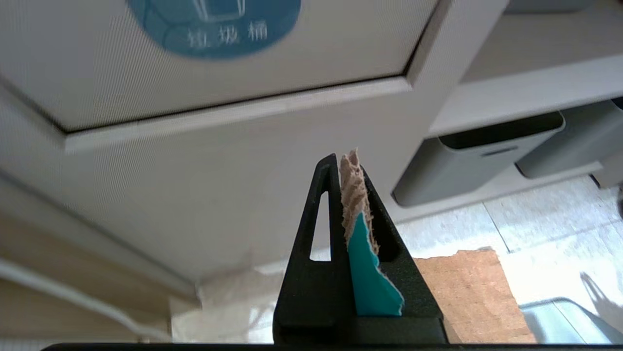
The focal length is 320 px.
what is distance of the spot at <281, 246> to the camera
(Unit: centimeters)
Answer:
62.5 cm
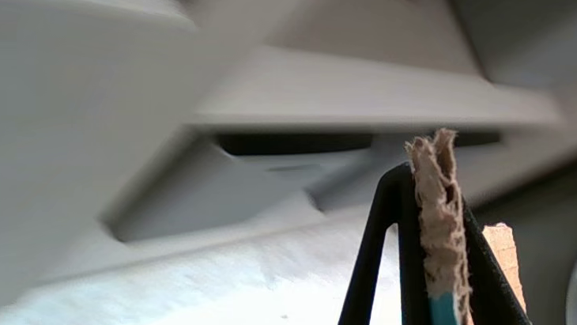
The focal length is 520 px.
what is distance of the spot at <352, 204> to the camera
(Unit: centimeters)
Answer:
89.9 cm
